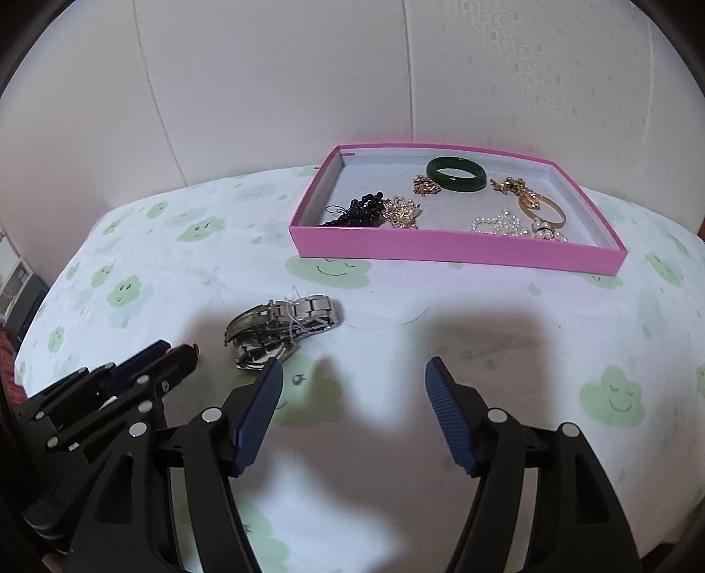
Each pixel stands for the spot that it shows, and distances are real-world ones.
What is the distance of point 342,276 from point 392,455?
125 mm

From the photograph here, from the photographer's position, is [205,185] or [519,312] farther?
[205,185]

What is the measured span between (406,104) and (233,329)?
312 mm

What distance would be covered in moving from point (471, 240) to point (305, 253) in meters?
0.124

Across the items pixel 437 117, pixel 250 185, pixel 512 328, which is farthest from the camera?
pixel 250 185

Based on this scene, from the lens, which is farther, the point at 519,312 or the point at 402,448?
the point at 519,312

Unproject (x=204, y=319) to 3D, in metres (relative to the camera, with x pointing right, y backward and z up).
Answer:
(-0.111, -0.183, -0.018)

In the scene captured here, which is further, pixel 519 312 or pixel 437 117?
pixel 437 117

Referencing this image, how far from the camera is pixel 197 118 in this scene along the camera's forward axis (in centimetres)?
29.8

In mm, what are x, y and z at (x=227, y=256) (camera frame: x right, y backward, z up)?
(-114, -230, 36)

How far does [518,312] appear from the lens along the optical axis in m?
0.156

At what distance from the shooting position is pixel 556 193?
0.250 meters

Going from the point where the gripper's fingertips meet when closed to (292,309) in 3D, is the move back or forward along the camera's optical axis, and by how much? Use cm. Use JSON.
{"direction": "forward", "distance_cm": 3.0}

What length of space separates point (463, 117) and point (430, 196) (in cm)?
13.6

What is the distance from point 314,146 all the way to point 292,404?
0.327 meters

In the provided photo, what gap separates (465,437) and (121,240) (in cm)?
49.3

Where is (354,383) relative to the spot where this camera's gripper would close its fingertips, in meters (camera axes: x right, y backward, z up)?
(0.000, -0.013, -0.011)

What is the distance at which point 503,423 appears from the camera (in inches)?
2.51

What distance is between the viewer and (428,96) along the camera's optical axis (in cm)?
25.4

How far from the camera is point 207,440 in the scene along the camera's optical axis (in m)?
0.062

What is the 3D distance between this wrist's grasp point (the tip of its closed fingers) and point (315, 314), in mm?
43

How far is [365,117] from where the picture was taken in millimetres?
289

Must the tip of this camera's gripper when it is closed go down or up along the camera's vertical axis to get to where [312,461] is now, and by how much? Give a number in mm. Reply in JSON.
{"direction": "down", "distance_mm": 46}

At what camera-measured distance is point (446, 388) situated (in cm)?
8.4

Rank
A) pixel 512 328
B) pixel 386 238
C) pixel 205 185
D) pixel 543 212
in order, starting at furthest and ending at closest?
pixel 205 185, pixel 543 212, pixel 386 238, pixel 512 328

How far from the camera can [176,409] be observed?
5.40 inches

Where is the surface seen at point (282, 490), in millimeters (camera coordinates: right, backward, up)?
(-34, -105, -96)
